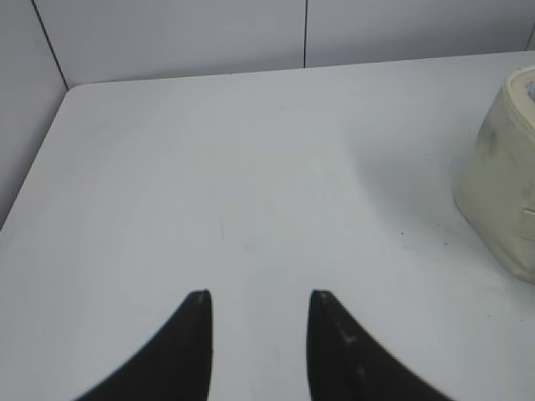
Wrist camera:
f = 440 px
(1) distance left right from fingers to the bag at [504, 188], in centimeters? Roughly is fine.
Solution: Something like 21 centimeters right.
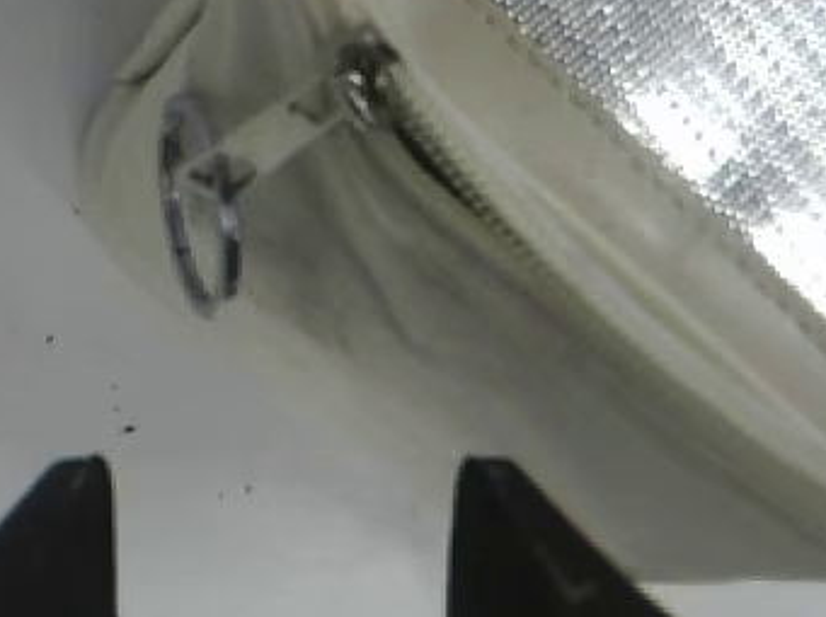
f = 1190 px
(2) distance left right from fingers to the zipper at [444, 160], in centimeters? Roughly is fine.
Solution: Something like 2 centimeters right.
